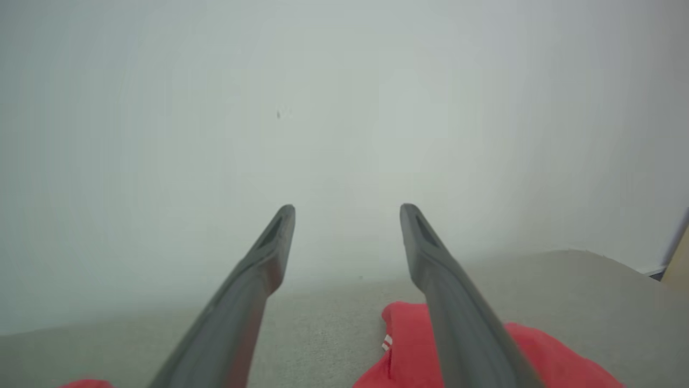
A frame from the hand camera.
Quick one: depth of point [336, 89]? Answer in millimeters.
440 mm
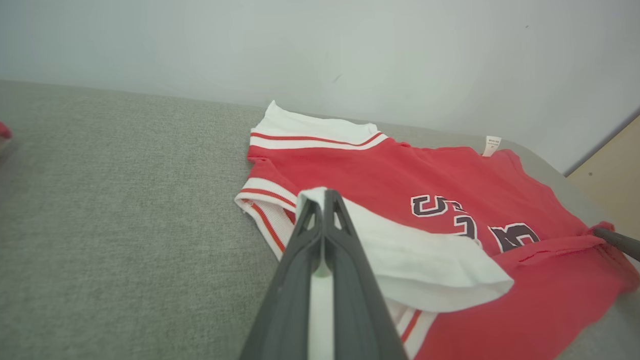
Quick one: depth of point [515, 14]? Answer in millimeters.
485 mm
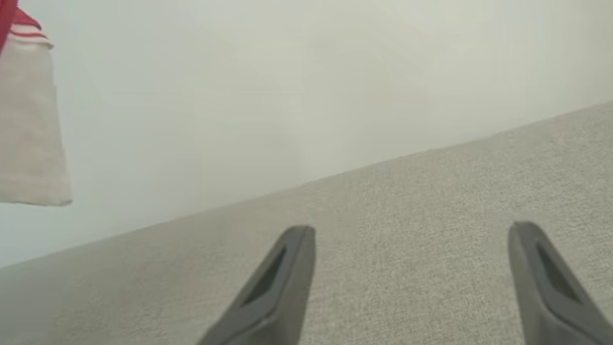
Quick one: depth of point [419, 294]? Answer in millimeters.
242 mm
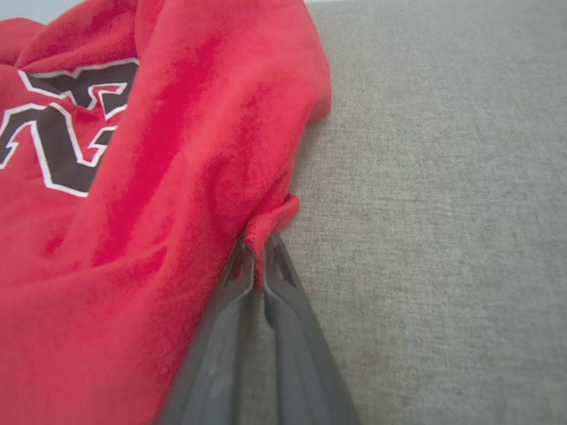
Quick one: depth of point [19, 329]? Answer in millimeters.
81 mm
